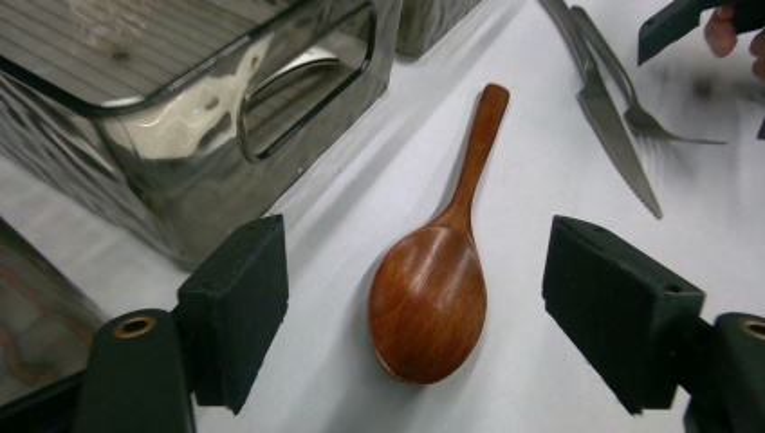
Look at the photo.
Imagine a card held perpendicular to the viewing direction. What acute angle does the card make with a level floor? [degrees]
36 deg
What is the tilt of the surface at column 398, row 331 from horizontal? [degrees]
7 deg
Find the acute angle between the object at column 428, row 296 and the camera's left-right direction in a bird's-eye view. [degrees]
67 deg
